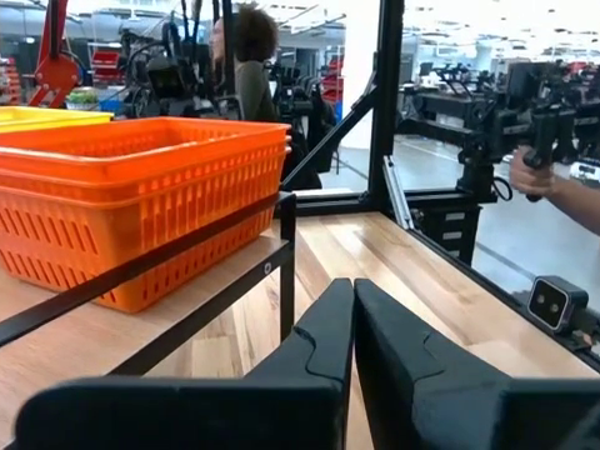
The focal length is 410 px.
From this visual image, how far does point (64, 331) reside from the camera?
176mm

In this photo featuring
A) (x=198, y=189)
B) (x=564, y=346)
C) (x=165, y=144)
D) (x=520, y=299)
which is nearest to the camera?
(x=198, y=189)

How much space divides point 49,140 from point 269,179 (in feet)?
0.420

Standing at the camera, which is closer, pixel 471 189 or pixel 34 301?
pixel 34 301

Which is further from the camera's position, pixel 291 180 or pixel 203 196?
pixel 291 180

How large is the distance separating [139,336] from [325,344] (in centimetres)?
13.0

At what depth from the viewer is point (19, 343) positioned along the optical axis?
6.61 inches

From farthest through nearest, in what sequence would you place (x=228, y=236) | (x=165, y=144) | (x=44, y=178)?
(x=165, y=144) > (x=228, y=236) > (x=44, y=178)

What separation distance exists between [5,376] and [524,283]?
106.08 inches

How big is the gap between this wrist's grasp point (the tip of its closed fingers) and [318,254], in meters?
0.513

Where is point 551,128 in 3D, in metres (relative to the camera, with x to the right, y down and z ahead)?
(0.394, -0.151, 0.609)

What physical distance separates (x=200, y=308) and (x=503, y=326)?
0.370 metres

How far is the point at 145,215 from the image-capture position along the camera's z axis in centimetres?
17.0

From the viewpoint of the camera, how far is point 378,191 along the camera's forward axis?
80.6cm

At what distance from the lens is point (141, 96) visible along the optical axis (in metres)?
0.538

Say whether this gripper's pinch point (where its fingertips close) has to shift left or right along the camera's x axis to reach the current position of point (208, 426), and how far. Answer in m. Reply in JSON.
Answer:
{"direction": "left", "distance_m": 0.024}

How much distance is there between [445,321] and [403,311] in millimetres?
404

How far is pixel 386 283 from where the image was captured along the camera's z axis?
532mm

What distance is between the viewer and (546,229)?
3.247m

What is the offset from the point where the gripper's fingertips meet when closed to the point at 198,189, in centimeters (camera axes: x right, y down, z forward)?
(-6.4, -3.7, 8.7)

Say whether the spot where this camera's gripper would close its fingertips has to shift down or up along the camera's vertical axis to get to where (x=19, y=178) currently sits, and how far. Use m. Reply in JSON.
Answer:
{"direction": "up", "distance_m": 0.039}

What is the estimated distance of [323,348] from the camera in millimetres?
66

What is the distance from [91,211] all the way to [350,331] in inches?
4.96

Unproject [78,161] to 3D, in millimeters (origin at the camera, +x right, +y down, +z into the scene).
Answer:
(-80, -23, 151)

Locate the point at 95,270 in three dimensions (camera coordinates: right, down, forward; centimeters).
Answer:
(-8.7, 2.0, 17.7)

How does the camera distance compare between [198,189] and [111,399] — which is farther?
[198,189]

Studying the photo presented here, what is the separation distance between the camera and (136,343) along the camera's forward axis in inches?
6.62
